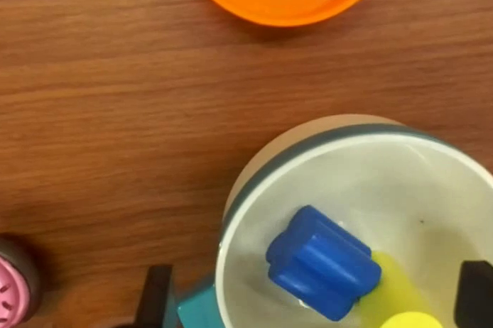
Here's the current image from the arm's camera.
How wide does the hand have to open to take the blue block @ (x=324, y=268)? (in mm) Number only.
47

